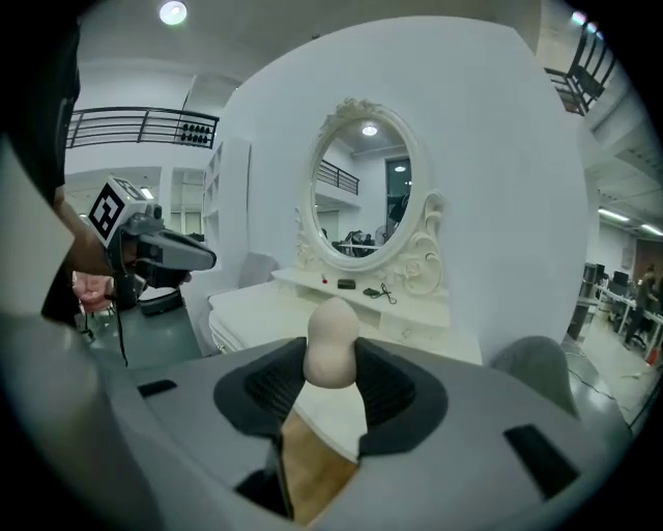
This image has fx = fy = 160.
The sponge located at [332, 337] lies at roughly 10.2 centimeters from the camera.
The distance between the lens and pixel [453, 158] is 33.7 centimeters.
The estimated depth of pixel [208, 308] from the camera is 105.7 centimeters.
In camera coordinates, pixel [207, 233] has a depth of 157.8 centimeters.
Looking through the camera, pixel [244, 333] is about 41.7 centimeters away.
